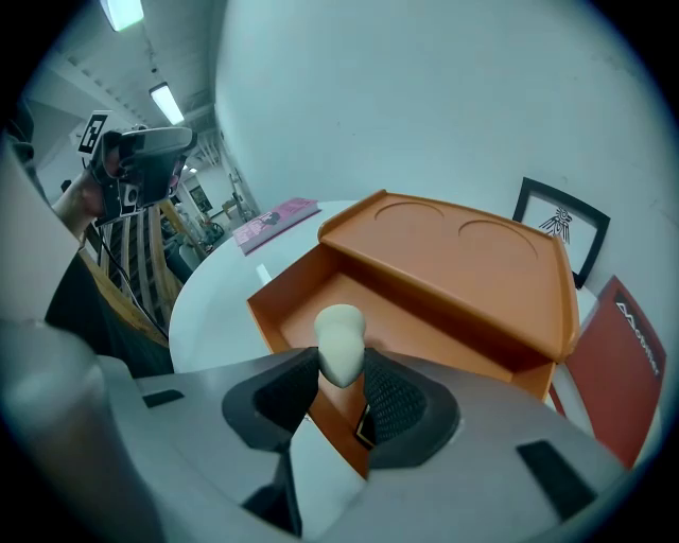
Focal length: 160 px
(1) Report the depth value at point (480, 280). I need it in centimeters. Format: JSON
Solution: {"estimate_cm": 9.7}
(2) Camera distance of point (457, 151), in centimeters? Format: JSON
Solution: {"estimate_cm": 20.2}
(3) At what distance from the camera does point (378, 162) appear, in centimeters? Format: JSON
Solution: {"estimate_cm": 35.4}
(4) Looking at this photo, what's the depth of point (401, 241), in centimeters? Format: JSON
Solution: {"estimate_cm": 15.1}
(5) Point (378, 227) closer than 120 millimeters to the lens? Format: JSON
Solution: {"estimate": false}
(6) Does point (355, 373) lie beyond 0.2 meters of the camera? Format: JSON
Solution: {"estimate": false}
